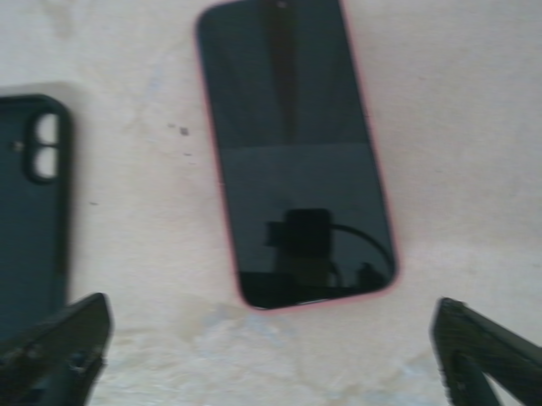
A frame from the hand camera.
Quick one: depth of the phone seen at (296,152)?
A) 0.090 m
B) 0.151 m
B) 0.151 m
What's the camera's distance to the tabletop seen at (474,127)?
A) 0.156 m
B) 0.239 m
A) 0.156 m
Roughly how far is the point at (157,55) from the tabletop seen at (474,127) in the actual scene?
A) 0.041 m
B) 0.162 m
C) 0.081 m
B) 0.162 m
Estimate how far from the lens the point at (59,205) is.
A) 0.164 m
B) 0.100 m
A) 0.164 m
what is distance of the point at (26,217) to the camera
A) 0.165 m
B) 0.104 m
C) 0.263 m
A) 0.165 m
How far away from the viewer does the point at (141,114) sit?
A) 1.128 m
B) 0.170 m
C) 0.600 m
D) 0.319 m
B) 0.170 m
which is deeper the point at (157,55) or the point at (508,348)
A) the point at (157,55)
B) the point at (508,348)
A) the point at (157,55)
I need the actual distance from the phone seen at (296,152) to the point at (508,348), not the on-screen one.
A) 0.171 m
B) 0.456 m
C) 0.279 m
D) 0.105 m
D) 0.105 m
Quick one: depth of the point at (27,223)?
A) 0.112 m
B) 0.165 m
B) 0.165 m
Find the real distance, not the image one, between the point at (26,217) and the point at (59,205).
0.018 m
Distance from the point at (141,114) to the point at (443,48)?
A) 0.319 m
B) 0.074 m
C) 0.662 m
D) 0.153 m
D) 0.153 m
